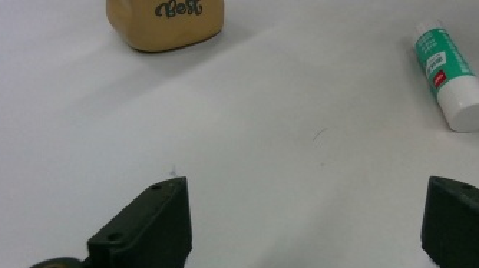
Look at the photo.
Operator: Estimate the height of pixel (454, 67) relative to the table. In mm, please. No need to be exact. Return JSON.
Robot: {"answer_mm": 26}
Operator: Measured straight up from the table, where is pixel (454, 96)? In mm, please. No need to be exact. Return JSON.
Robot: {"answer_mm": 20}
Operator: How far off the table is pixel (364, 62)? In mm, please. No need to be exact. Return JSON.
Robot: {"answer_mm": 0}
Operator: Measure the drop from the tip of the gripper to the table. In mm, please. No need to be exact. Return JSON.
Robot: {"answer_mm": 46}
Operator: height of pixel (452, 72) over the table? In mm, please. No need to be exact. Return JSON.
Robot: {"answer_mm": 24}
